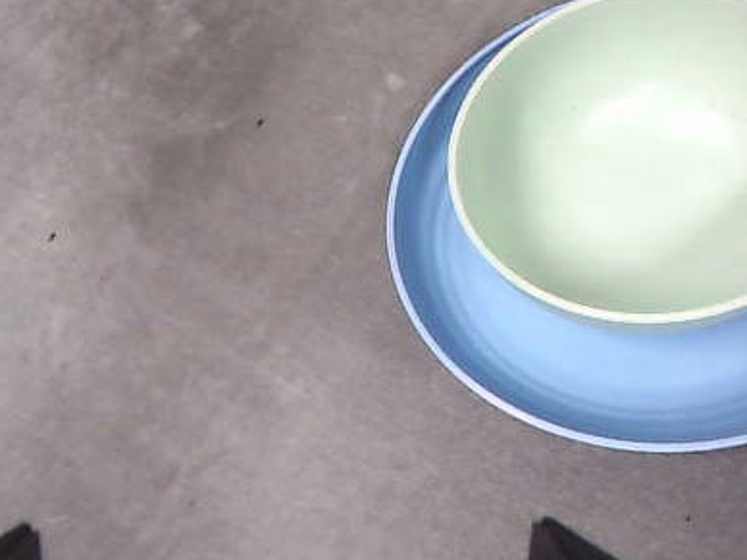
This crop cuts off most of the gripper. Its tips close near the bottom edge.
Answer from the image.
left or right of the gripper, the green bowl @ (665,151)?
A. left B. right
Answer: B
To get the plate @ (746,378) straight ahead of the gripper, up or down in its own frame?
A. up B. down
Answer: B
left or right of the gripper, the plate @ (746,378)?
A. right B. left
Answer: A
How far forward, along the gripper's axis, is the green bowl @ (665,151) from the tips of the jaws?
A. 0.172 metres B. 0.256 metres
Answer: B
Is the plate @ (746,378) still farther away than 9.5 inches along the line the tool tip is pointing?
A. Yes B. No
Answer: B
